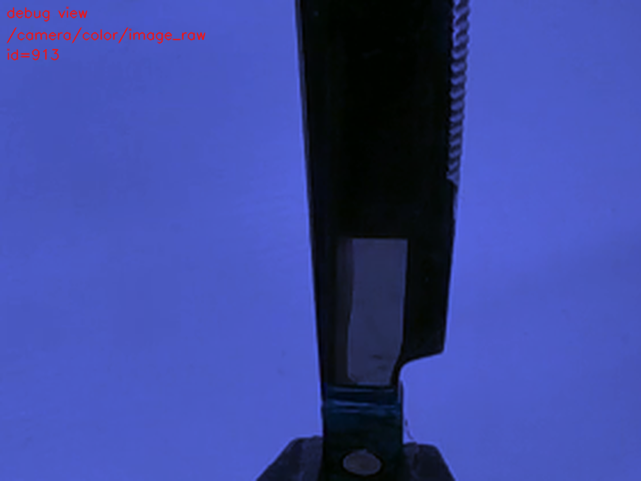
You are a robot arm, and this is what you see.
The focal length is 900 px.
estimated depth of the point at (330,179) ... 4 inches
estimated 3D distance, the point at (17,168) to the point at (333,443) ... 10 inches
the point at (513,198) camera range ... 18 inches
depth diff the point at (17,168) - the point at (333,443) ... 9 inches
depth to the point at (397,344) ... 5 inches
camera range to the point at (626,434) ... 18 inches
